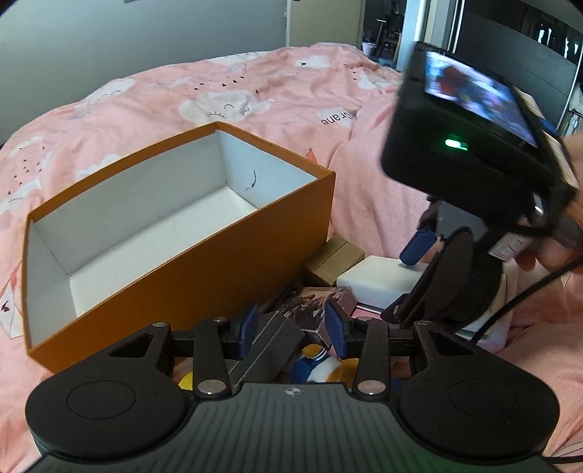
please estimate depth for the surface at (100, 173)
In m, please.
0.229
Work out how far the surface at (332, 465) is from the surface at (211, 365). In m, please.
0.046
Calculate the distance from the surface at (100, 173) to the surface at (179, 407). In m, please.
0.283
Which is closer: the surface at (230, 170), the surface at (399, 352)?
surface at (399, 352)
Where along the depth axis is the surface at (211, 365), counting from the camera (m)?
0.070
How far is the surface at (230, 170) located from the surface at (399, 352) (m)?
0.279
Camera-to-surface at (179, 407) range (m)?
0.049
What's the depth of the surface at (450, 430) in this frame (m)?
0.040
